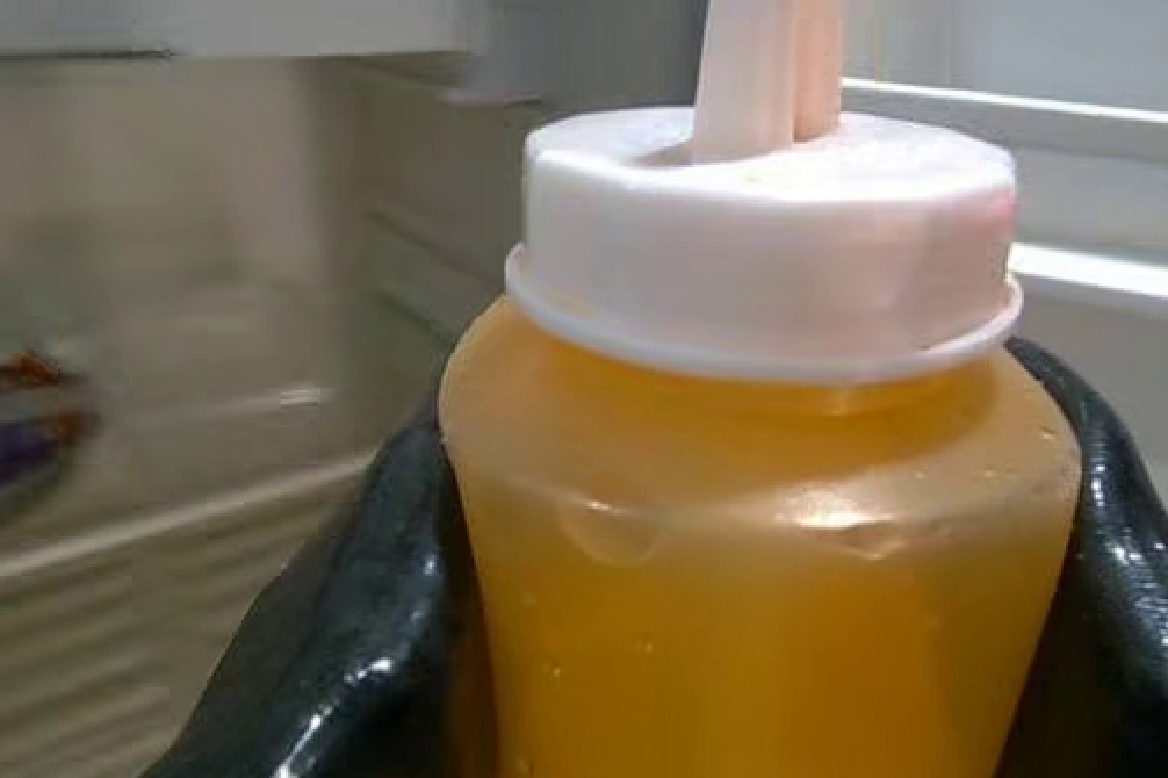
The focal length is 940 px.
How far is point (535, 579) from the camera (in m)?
0.06
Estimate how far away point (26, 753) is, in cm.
48.2
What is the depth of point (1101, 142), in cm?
26.4
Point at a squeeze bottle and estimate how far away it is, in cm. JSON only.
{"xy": [769, 479], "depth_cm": 5.8}
